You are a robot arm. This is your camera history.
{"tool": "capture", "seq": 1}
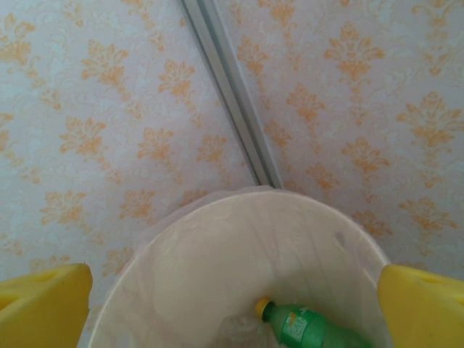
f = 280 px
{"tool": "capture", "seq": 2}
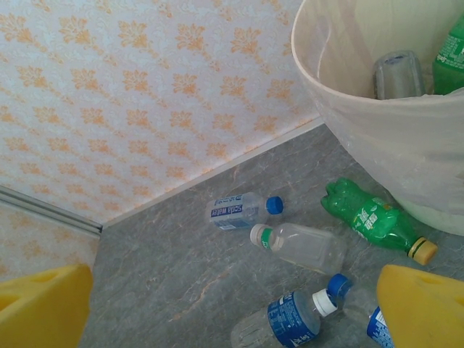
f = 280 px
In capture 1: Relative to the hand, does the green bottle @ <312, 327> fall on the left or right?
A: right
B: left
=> A
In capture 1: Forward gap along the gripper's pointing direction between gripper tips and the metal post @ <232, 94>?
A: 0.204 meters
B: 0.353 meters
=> B
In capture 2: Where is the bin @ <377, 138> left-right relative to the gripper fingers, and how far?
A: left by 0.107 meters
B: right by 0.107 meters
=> B
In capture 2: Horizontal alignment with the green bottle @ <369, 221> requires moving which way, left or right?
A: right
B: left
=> A
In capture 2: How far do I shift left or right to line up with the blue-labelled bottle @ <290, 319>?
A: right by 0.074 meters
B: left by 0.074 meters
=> A
